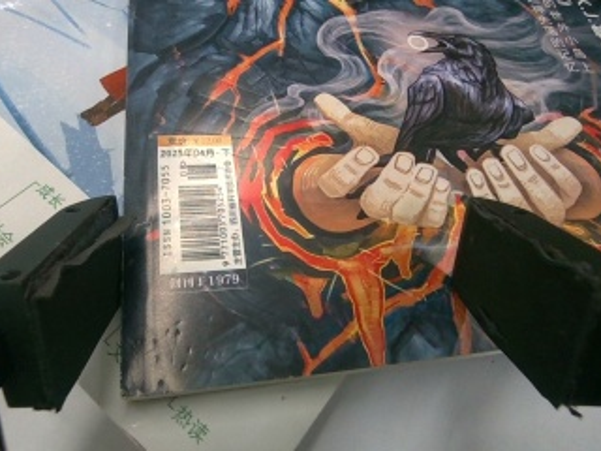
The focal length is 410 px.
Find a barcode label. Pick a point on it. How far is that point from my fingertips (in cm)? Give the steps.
Where the fingertips would meet: pixel (300, 232), depth ≈ 11.2 cm
Barcode label: pixel (201, 215), depth ≈ 9.4 cm
Forward = object depth - fingertip depth = 9.4 - 11.2 = -1.8 cm
Right of the fingertips ≈ -2.4 cm
Down from the fingertips ≈ -0.4 cm
Total distance = √(forward² + right² + down²) = √((-1.8)² + (-2.4)² + (-0.4)²) = 3.0 cm
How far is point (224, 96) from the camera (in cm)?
12.0
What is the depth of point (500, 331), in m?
0.081
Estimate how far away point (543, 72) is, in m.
0.141
